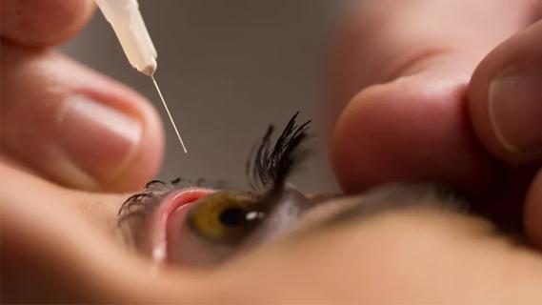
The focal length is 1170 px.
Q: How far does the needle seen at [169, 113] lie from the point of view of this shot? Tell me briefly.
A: The distance from the camera to the needle seen at [169, 113] is 16.1 cm.
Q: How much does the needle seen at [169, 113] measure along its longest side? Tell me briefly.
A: The span of the needle seen at [169, 113] along its longest direction is 1.2 cm.
